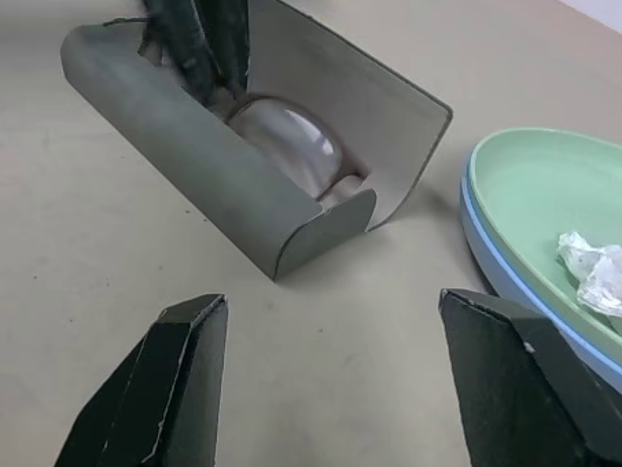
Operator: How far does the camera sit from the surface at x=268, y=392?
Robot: 6.2 in
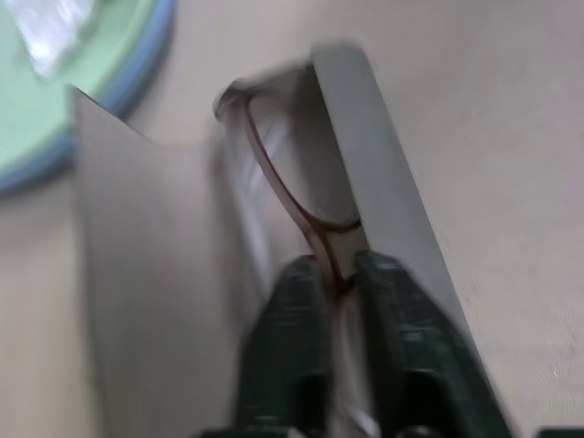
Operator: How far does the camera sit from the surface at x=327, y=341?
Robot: 2.7 in
